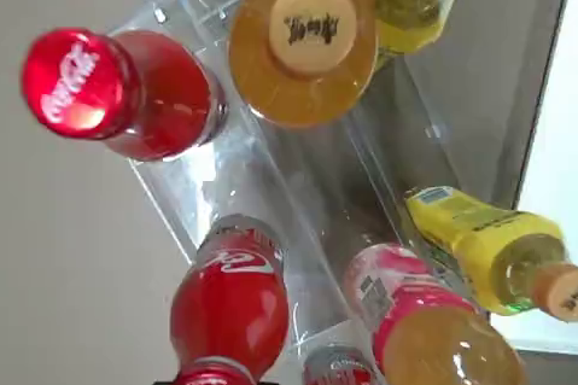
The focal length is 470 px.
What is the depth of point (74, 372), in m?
0.523
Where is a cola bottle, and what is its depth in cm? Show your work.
Pixel: (231, 302)
Opposite edges: (171, 340), (282, 347)
Apparent span = sqrt((282 - 171)^2 + (347 - 340)^2) = 111 px
True span: about 4.4 cm
Depth = focal length * true span / apparent span = 470 * 4.4 / 111 = 18.6 cm
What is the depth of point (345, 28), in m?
0.149
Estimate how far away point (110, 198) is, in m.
0.468
